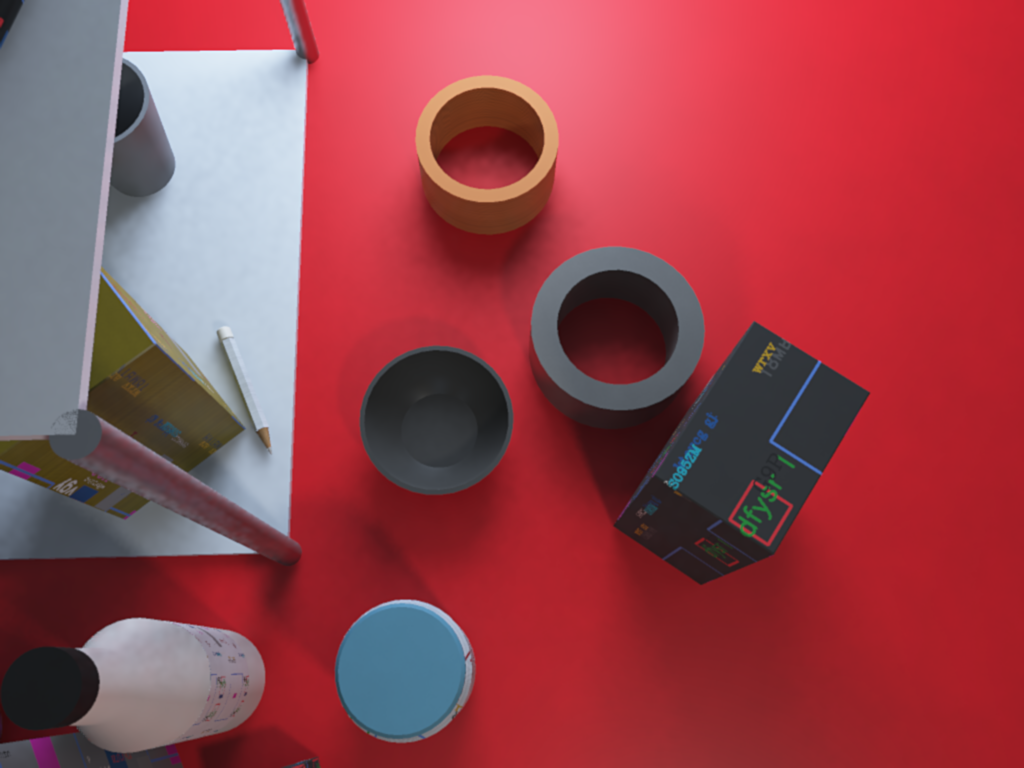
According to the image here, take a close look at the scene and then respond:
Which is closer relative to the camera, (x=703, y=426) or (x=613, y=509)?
(x=703, y=426)

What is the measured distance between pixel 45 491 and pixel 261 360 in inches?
6.14

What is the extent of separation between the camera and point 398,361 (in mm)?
605

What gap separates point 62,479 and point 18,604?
144 millimetres

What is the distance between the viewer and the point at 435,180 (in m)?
0.625

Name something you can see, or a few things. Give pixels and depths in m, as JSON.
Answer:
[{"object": "bottle", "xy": [138, 685], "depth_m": 0.413}, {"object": "bowl", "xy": [436, 420], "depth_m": 0.625}]

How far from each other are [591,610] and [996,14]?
0.539 m

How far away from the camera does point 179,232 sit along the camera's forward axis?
0.658 m

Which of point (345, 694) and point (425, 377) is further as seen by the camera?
point (425, 377)

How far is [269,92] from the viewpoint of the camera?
69.0 cm

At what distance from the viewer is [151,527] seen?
1.973 ft

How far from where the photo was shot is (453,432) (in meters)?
0.623

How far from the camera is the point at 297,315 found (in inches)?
25.44

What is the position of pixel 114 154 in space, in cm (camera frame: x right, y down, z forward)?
(-24.7, -14.2, 59.8)

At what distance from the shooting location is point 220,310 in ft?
2.109

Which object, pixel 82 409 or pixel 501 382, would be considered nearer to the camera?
pixel 82 409

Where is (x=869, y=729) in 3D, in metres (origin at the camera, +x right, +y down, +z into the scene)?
(0.215, 0.208, 0.579)

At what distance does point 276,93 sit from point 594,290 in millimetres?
272
